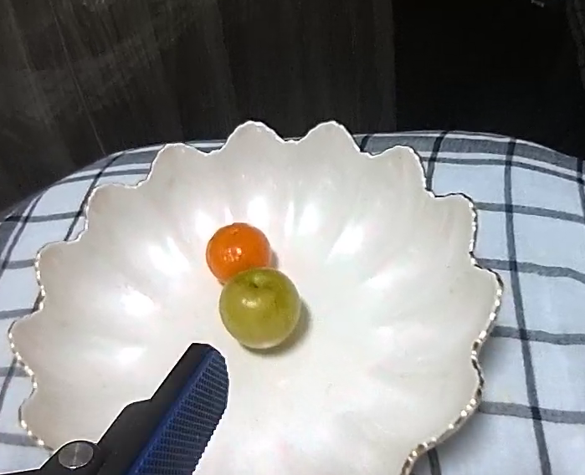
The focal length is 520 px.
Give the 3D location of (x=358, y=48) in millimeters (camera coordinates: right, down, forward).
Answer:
(86, -261, 680)

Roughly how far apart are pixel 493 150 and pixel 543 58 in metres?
0.13

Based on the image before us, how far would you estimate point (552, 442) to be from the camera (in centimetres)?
23.9

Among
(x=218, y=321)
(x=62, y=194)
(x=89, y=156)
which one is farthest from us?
(x=89, y=156)

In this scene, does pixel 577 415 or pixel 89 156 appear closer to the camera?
pixel 577 415

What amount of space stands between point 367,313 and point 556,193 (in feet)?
0.58

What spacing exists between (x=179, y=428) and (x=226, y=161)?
299 mm

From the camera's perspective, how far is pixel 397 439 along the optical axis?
0.25 m

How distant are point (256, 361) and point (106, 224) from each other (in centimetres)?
14.5

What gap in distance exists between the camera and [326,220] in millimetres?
364

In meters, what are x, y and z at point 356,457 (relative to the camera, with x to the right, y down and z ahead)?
(0.029, 0.115, 0.252)

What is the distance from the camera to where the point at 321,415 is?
280 mm

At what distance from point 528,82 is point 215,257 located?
1.194 ft

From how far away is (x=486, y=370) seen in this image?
281 mm

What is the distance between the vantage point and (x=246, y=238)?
33.9 cm

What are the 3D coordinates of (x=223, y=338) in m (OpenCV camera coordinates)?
(-0.046, 0.065, 0.330)

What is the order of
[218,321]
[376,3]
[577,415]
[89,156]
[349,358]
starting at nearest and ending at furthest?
[577,415], [349,358], [218,321], [89,156], [376,3]

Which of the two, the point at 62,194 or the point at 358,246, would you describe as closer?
the point at 358,246

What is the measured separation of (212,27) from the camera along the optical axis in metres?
0.56

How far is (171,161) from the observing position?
375 millimetres

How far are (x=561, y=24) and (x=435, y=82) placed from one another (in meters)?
0.23

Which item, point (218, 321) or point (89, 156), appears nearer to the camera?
point (218, 321)

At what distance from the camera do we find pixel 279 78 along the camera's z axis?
65.1 cm
